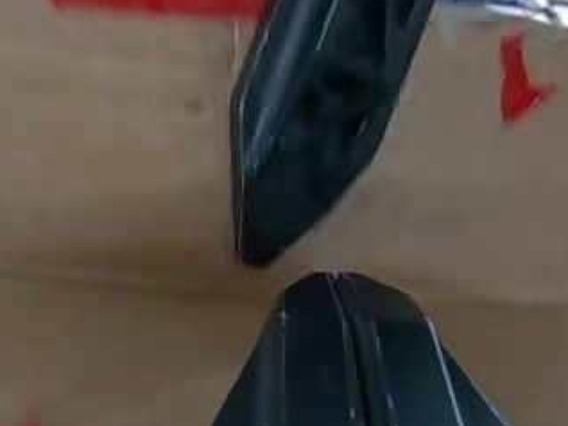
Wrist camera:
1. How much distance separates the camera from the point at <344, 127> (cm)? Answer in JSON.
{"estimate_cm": 12.4}
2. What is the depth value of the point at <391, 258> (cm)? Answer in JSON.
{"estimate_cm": 12.9}
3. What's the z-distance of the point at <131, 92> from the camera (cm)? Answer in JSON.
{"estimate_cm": 12.1}
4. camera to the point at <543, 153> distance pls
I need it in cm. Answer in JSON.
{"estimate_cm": 13.5}
